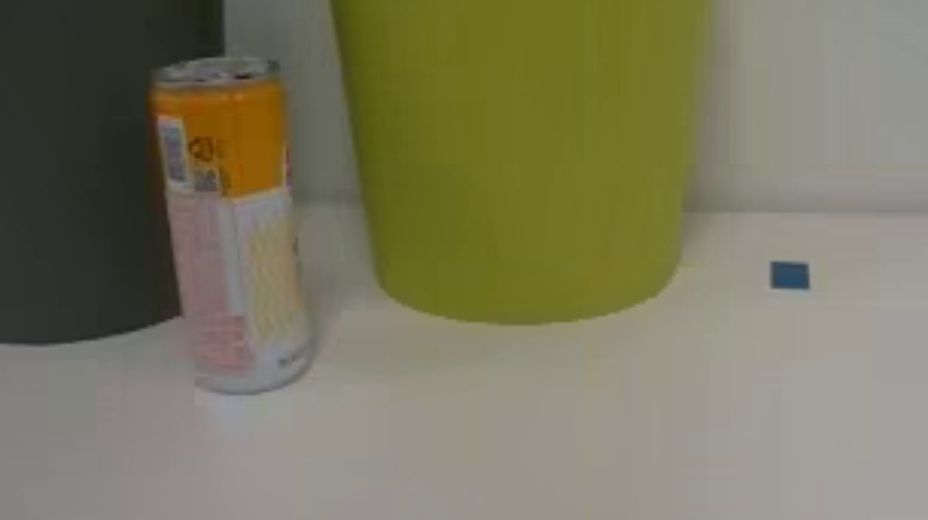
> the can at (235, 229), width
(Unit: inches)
That'd be about 2 in.
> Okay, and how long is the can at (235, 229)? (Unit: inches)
It's about 5 in long.
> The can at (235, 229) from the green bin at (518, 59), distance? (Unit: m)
About 0.14 m.
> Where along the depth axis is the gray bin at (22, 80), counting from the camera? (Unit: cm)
Roughly 51 cm.
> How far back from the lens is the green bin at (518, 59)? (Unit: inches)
Roughly 20 in from the viewpoint.
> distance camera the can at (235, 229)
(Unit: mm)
Close to 480 mm.
